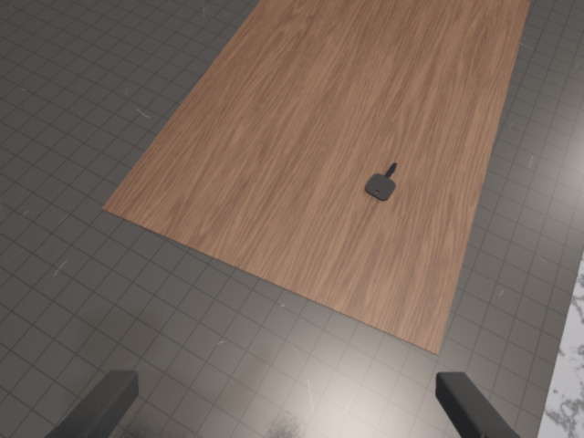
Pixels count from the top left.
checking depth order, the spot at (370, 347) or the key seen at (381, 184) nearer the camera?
The spot at (370, 347), it seems.
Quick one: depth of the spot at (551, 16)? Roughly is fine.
Approximately 60cm.
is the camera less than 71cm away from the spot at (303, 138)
yes
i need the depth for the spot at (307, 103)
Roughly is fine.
The depth is 50cm.
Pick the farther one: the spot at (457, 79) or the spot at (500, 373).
My answer is the spot at (457, 79).
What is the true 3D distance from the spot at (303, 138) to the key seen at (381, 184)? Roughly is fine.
That's roughly 10cm.
